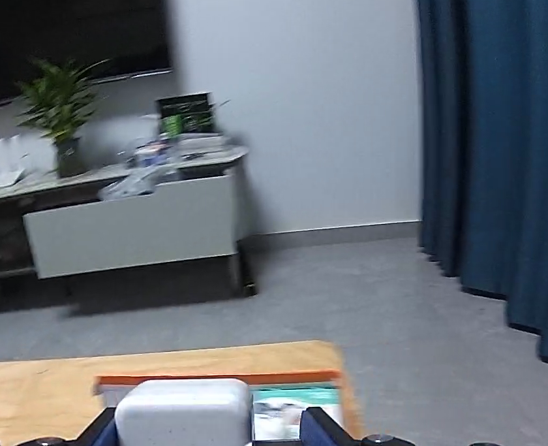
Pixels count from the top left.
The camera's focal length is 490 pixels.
Estimate depth: point (x=263, y=117). (in m)
1.77 m

Give me the depth of point (x=523, y=298). (in m)
1.25 m

Can you measure point (x=523, y=298) to point (x=316, y=352), in m?
0.98 m

Next: depth of point (x=288, y=295) minus depth of point (x=485, y=328). (in m)
0.27 m

How much distance separates the camera from point (x=539, y=216), in m?
1.17 m

Need depth of point (x=316, y=352) from the camera. (in m)
0.53 m

